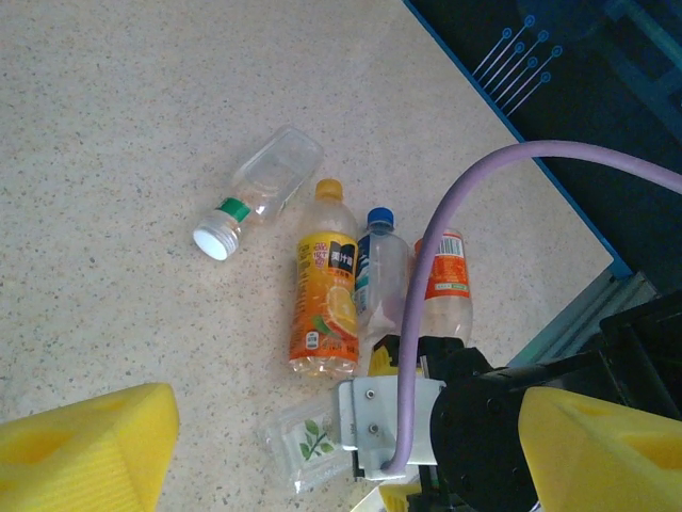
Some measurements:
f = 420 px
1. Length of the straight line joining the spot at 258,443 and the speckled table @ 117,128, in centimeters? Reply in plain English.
About 34.2 centimetres.
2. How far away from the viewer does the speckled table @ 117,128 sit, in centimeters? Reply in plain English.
Close to 42.9 centimetres.
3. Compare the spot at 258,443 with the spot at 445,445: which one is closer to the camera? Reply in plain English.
Pretty sure it's the spot at 445,445.
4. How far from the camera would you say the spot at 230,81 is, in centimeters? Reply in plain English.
52.8 centimetres, roughly.
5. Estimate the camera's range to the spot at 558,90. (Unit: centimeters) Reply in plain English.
About 71.4 centimetres from the camera.
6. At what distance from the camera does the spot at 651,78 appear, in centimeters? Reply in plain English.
61.4 centimetres, roughly.
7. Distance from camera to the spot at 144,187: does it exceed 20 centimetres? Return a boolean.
True
